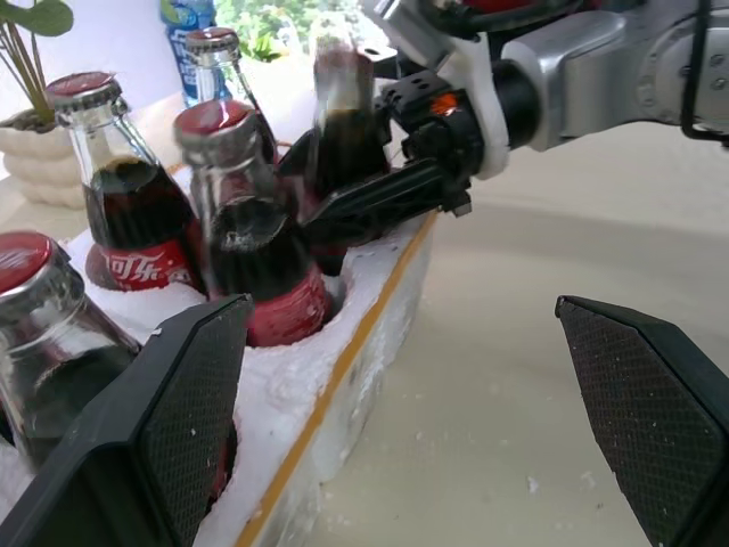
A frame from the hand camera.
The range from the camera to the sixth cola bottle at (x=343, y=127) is 0.220 m.
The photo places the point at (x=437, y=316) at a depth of 0.324 m.
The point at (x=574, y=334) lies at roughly 0.097 m from the camera.
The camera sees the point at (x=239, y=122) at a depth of 0.157 m.
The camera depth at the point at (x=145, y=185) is 0.209 m.
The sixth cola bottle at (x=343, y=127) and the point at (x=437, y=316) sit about 0.158 m from each other.
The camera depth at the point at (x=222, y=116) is 0.158 m.
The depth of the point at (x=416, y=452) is 0.249 m.
